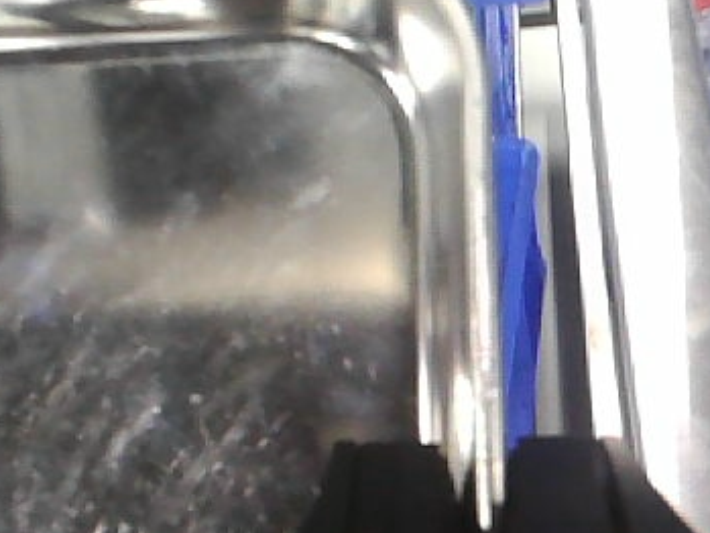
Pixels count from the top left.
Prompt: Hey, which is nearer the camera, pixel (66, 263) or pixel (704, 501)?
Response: pixel (66, 263)

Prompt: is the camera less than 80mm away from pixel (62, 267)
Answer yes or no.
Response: no

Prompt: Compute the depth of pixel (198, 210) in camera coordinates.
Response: roughly 191mm

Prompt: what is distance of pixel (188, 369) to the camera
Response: roughly 181mm

